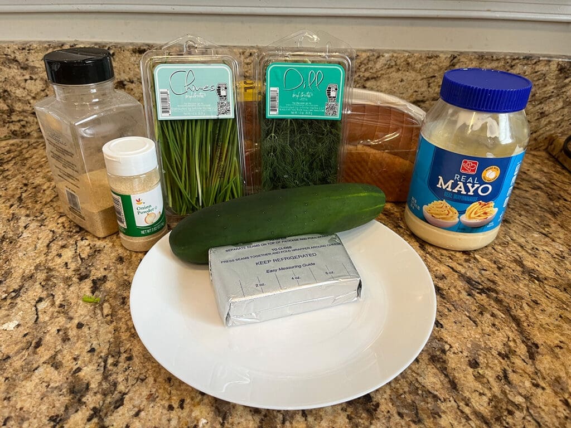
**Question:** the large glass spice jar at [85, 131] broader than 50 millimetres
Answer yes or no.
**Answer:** Yes.

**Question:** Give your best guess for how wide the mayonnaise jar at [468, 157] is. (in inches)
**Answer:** 3.7 inches.

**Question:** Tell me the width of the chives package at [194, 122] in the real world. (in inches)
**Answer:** 3.6 inches.

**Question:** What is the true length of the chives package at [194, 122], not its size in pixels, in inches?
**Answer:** 6.7 inches.

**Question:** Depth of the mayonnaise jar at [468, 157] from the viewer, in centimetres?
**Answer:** 52.2 centimetres.

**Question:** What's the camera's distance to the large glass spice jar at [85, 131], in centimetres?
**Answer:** 54.0 centimetres.

